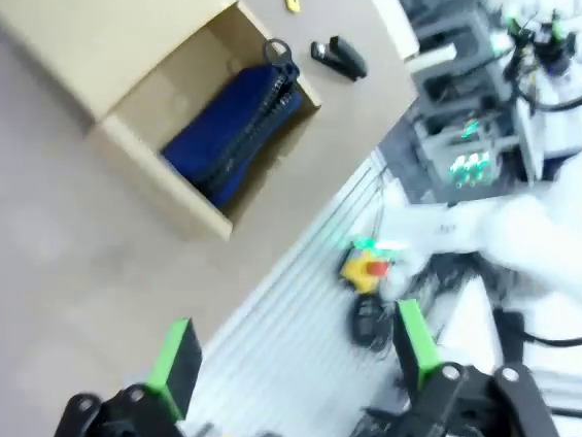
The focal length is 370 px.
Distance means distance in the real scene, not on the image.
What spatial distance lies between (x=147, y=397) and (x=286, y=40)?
58.7 cm

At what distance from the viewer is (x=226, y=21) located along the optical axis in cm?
43.6

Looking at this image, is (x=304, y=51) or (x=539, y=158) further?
(x=539, y=158)

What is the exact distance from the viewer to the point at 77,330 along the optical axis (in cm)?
35.1

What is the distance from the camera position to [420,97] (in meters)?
2.415

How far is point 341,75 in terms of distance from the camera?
654 millimetres

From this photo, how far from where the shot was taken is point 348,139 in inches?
26.03

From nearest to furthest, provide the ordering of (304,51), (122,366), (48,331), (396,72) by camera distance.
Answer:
(48,331) → (122,366) → (304,51) → (396,72)

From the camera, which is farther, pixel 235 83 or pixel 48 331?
pixel 235 83

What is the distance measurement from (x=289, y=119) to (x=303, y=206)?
0.144 metres

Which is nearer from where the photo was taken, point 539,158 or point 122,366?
point 122,366

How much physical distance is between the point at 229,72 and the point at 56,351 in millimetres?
422

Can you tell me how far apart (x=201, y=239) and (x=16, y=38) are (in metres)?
0.340

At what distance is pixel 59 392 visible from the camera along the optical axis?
0.327 metres

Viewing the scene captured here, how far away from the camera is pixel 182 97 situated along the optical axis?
0.446m

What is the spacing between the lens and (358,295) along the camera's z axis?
2.909 feet

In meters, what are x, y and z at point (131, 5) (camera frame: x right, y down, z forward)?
(-0.163, -0.216, 0.313)

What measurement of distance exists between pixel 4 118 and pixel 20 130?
0.024 m

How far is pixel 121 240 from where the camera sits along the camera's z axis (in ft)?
1.291

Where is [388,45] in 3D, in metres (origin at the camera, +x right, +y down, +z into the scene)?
(0.226, -0.397, 0.778)

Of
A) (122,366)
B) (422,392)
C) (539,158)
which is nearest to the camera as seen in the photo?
(422,392)

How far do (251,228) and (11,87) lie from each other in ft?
1.183

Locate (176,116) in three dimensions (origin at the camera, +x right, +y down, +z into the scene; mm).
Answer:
(-143, -127, 442)
